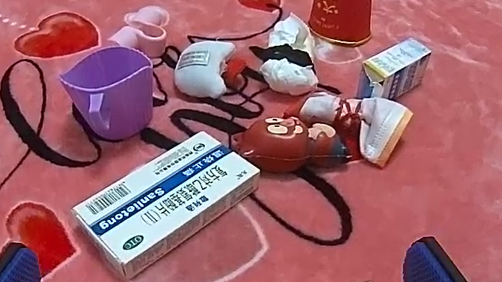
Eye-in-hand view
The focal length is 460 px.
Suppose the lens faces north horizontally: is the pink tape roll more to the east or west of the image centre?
west
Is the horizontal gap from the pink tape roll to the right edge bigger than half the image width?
yes
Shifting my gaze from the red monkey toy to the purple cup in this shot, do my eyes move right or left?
left
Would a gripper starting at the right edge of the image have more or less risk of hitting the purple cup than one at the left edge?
less
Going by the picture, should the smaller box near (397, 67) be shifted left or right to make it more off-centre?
right
